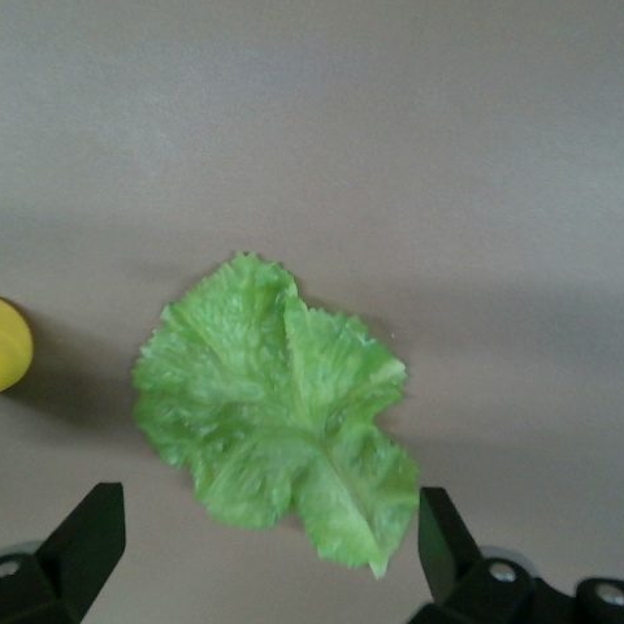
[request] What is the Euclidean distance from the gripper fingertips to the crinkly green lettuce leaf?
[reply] About 72 mm.
